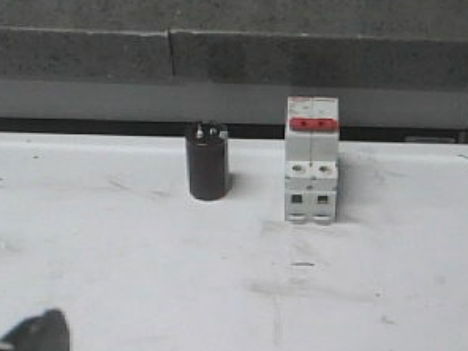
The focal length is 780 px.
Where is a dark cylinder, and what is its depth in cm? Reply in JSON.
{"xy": [206, 136], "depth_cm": 53.3}
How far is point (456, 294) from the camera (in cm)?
49.0
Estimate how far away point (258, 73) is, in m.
0.574
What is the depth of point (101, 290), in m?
0.491
